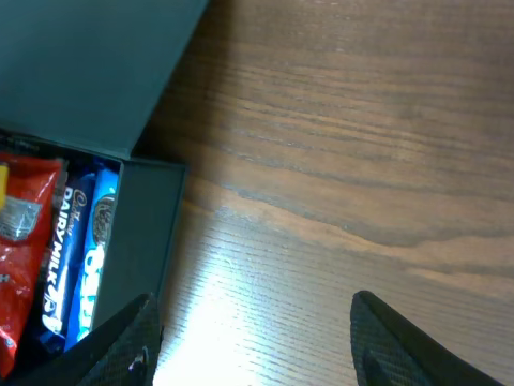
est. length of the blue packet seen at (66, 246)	13.5 cm
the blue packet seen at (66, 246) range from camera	24.6 cm
